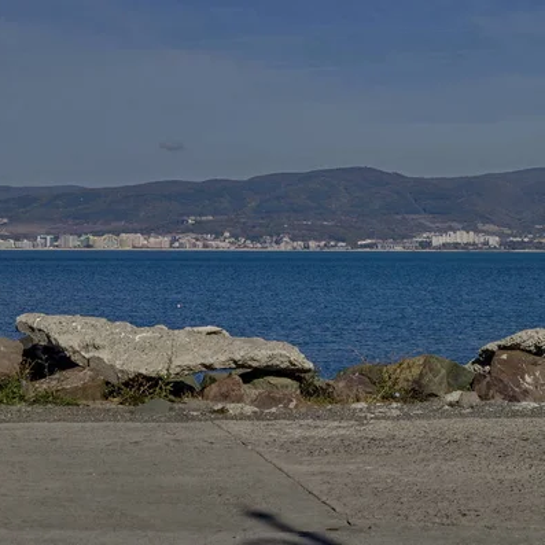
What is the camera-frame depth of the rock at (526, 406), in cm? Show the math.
Edge pixels: (509, 403), (543, 405)
Physical span across the view ≈ 39.4 cm
Span in the image = √((543 - 509)² + (405 - 403)²) = 34 px
Focal length ≈ 1270 px
Depth = focal length · physical span / span in the image = 1270 · 39.4 / 34 = 1471.7 cm
